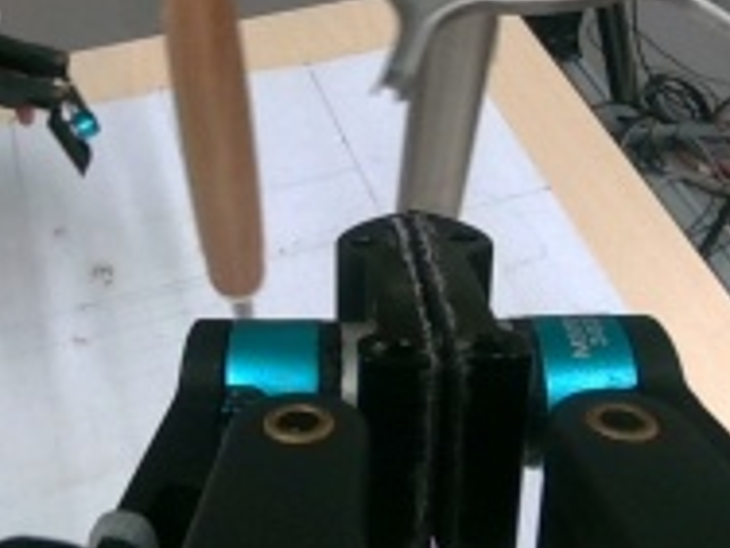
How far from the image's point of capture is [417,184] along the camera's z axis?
0.227 metres

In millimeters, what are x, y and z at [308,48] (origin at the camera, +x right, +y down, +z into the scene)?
(-51, -200, 741)

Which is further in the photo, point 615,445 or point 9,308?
point 9,308

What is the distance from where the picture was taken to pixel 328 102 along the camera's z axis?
694 mm

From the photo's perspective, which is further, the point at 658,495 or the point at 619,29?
the point at 619,29

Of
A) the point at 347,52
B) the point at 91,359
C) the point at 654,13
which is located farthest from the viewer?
the point at 654,13

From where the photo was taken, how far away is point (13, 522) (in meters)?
0.472

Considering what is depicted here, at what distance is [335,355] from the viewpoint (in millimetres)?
92

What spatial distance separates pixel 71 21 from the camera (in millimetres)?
1733

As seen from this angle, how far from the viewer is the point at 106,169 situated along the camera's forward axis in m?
0.638

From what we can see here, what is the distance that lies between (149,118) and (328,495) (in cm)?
65.2

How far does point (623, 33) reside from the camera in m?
1.540

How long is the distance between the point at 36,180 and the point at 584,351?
2.001 feet

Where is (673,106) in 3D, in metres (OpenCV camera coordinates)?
(0.569, -0.310, 1.586)

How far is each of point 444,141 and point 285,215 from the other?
1.367 feet

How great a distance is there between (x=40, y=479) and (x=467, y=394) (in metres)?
0.466

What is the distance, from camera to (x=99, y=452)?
0.501m

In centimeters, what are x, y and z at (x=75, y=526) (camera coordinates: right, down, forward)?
(-16.5, 14.3, 47.3)

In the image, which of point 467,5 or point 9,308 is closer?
point 467,5

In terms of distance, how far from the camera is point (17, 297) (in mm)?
564

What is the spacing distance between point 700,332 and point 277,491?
0.575m

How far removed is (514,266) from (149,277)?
256 mm

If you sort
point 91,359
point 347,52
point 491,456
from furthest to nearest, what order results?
point 347,52
point 91,359
point 491,456
